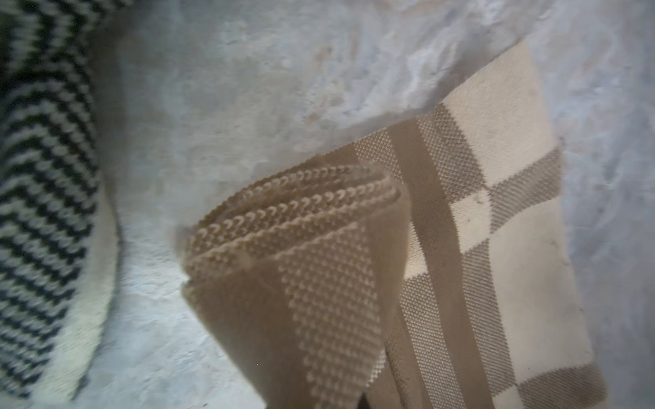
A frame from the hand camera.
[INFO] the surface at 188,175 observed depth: 12.6 cm
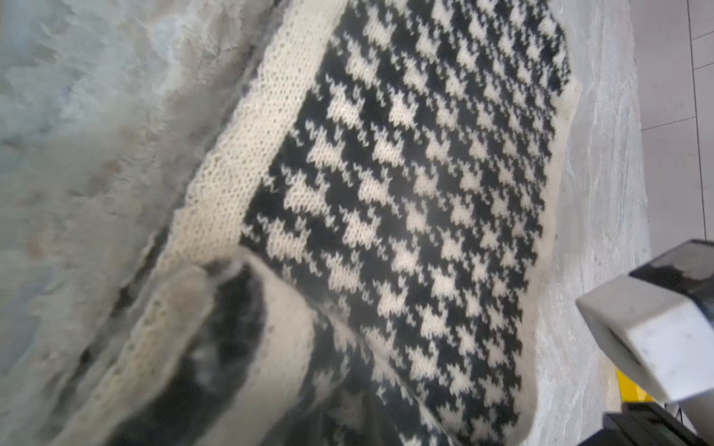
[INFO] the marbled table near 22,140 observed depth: 7.6 cm
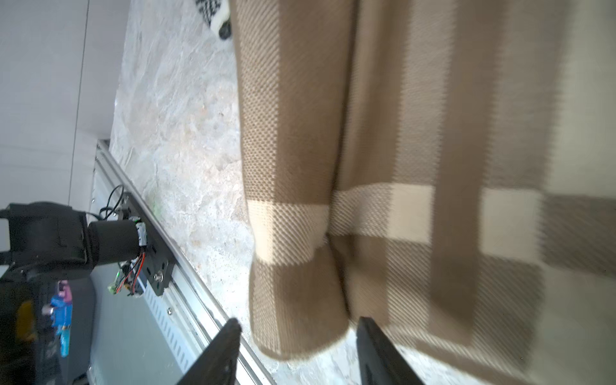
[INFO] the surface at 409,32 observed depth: 12.5 cm
